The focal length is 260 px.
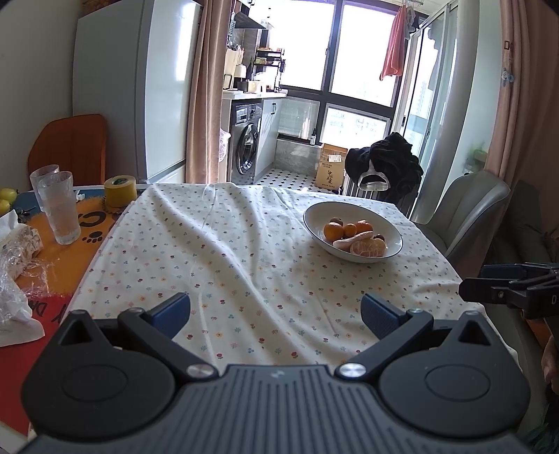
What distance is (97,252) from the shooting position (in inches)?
14.30

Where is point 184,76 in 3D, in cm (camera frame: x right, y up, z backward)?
(-43.6, 74.6, -102.0)

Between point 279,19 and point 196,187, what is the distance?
2684 mm

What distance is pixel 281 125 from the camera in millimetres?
2894

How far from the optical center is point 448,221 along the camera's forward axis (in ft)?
3.892

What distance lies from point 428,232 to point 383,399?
4.812 feet

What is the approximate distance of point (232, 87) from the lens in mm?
1792

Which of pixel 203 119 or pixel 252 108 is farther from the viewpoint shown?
pixel 252 108

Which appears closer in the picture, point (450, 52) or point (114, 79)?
point (114, 79)

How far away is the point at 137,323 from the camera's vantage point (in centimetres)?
7.7

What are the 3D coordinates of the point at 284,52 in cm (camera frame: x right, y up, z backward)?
(9.1, 203.2, -242.4)

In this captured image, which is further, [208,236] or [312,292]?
[208,236]

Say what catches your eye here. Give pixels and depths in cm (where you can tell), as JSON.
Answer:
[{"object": "glasses", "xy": [58, 206]}, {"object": "flowered cloth", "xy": [244, 265], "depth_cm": 41.5}]

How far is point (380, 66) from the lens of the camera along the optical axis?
2.212 metres

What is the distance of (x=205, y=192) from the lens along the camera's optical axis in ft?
2.030

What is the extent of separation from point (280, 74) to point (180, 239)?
270.9 cm

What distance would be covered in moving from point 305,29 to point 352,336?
3114 millimetres

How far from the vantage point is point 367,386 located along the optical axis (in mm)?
53
